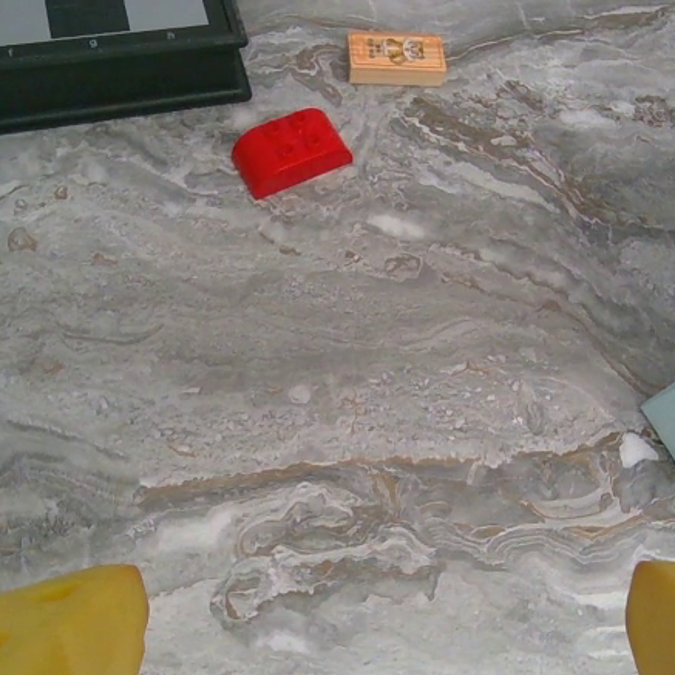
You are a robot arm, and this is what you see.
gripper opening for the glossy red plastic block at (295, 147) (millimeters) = 36
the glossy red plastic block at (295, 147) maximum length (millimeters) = 60
